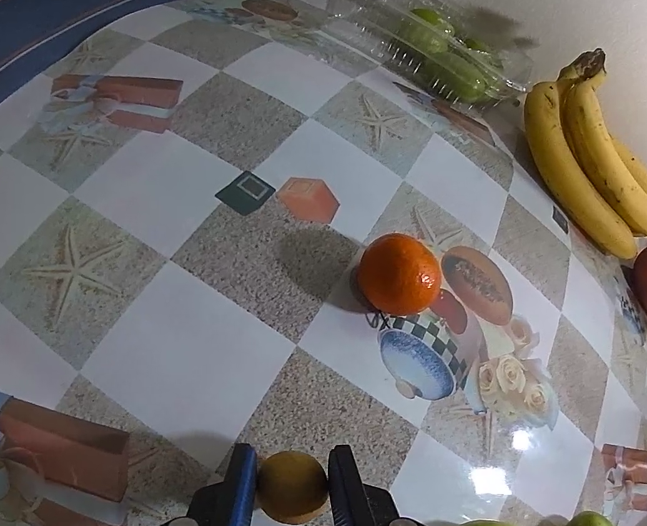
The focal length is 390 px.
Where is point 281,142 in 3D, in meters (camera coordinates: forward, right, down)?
(0.205, -0.021, -0.068)

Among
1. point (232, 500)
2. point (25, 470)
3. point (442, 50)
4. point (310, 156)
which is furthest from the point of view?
point (442, 50)

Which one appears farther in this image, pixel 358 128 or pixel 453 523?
pixel 358 128

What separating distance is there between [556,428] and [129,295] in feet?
0.761

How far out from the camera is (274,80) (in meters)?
0.228

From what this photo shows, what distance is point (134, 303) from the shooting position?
0.463 ft

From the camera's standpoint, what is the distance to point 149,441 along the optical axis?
11.8 cm

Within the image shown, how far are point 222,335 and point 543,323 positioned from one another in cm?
18.6

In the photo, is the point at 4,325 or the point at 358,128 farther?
the point at 358,128

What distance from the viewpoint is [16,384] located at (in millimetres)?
109

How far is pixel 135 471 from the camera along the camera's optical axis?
0.362 ft

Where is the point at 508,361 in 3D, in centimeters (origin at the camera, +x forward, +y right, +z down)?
(18.6, 10.1, 4.8)

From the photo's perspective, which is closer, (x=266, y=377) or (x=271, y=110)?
(x=266, y=377)

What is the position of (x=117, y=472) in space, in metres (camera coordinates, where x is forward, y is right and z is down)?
(0.108, -0.074, 0.072)

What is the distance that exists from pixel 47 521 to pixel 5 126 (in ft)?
0.716

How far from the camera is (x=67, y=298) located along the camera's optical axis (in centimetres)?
13.3

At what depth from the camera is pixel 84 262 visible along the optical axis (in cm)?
14.3

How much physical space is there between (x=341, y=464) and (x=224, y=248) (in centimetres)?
10.6

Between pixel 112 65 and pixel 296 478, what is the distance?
26.0 centimetres

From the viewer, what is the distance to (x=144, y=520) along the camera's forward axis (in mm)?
102

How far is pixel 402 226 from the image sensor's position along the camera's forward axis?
0.666ft

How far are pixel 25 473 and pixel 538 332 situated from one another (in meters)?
0.267

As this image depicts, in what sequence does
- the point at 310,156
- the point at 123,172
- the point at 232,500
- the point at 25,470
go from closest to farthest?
the point at 232,500
the point at 25,470
the point at 123,172
the point at 310,156
